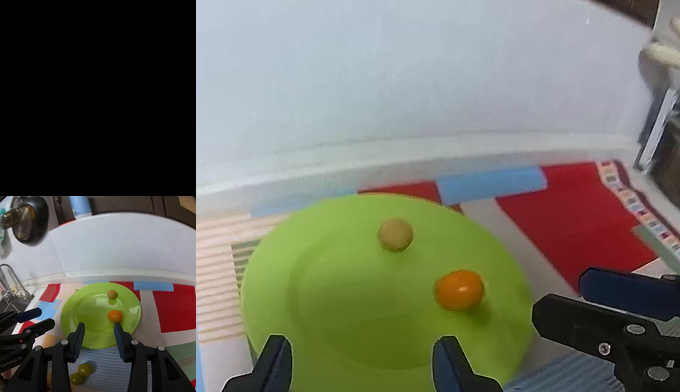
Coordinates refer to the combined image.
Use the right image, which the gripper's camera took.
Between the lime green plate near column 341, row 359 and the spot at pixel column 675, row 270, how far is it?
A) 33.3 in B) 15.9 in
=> B
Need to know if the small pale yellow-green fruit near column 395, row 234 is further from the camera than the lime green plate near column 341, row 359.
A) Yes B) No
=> A
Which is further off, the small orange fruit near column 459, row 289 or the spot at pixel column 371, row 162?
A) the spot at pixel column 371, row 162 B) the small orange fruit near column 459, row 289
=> A
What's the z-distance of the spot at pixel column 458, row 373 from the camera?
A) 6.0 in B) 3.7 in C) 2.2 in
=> B
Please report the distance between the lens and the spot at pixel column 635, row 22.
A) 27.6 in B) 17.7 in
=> B
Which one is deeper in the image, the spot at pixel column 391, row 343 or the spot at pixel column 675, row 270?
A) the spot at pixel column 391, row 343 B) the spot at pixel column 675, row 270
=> B
